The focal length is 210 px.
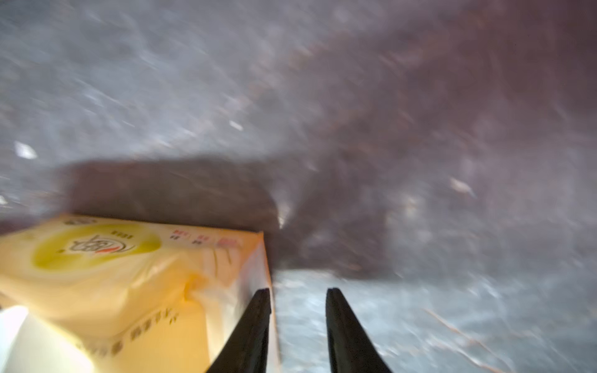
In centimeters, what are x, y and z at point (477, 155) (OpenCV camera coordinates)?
(6.9, -0.9, 7.9)

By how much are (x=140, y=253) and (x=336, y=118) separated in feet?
0.32

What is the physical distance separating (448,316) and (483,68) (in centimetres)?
10.3

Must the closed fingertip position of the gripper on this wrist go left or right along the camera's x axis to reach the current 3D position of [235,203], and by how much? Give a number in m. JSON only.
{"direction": "left", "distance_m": 0.030}

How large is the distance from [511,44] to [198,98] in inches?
4.49

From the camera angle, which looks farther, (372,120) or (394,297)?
(394,297)

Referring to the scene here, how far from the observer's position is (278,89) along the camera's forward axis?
0.08m

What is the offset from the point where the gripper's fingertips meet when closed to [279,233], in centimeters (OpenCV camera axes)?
(-0.8, -2.7, 0.9)

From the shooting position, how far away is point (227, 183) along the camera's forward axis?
0.329 feet

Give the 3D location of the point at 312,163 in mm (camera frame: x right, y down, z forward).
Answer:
(8, -8, 91)

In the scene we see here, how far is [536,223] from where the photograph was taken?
0.273 feet

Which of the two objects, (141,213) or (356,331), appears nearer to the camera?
(356,331)

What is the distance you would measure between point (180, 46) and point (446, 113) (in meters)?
0.11

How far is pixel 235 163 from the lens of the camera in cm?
9.6

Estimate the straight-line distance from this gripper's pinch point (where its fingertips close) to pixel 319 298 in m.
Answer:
0.02

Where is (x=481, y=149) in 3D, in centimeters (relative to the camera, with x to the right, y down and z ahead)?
(7.0, -1.2, 7.8)

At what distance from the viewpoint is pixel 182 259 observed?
8.7cm

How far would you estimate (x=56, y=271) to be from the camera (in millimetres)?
78

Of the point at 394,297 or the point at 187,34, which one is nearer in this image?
the point at 187,34

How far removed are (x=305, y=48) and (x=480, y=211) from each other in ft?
0.30

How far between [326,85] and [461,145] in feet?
0.18

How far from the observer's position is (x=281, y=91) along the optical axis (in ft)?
0.27

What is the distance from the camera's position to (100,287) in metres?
0.07

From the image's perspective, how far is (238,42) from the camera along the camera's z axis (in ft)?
0.27

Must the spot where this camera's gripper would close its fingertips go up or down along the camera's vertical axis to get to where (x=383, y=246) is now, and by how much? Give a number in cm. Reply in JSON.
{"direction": "up", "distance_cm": 2.3}
